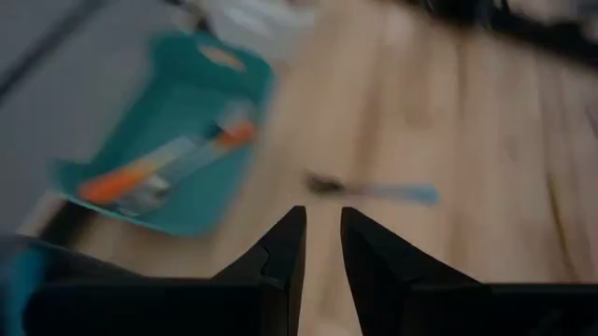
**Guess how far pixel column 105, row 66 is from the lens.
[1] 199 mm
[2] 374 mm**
[2] 374 mm

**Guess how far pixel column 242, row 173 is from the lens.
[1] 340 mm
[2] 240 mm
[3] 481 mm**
[1] 340 mm

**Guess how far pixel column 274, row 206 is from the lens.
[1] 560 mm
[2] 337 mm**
[2] 337 mm

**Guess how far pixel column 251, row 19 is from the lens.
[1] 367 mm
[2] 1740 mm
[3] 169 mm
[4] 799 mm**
[1] 367 mm

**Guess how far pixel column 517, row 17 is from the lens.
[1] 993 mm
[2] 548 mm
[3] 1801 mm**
[2] 548 mm

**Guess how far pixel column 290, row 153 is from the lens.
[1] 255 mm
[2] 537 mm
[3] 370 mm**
[3] 370 mm

